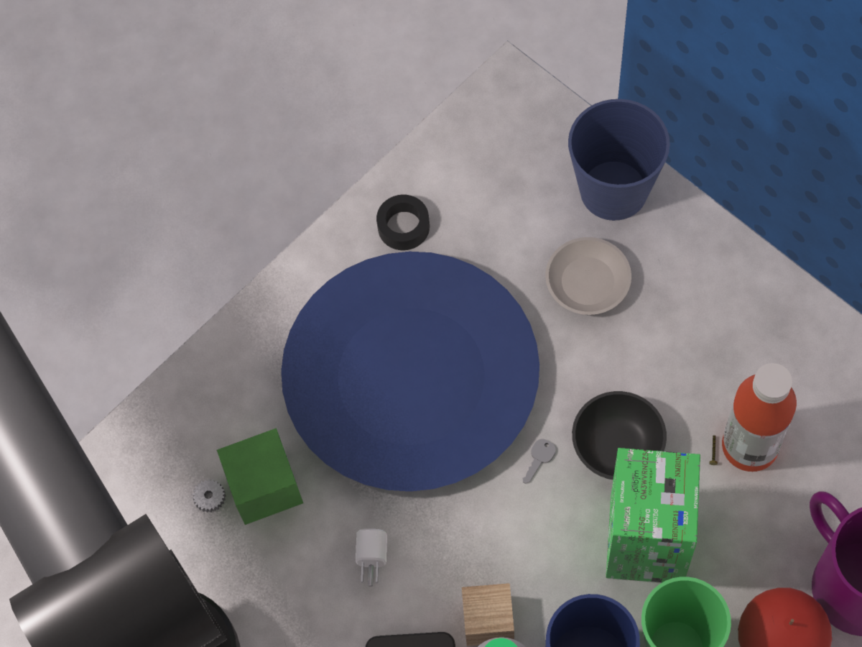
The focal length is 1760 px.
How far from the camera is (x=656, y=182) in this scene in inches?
65.68

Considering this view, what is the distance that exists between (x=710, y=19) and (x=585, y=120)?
0.320 meters

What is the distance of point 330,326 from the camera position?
1.611m

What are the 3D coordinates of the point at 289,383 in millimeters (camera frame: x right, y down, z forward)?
(-127, 54, 1580)

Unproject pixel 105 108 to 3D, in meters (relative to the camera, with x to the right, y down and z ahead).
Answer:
(-0.506, -0.334, 2.734)

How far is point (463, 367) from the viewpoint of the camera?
1.597m

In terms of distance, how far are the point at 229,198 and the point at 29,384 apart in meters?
1.581

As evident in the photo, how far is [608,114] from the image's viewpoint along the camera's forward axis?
1615mm

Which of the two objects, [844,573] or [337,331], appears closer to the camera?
[844,573]

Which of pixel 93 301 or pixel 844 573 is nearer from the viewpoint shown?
pixel 844 573

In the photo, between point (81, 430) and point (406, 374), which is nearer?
point (406, 374)

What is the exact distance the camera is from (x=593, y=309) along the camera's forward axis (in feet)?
5.274

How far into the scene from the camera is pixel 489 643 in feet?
4.377

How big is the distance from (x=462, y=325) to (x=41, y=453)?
24.27 inches

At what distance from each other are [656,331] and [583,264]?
0.093m

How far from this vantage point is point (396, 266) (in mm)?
1624

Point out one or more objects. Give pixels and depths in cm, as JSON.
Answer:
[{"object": "plate", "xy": [410, 371], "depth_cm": 159.8}, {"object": "cube", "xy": [259, 476], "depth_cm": 151.0}]

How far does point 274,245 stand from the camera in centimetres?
262.5
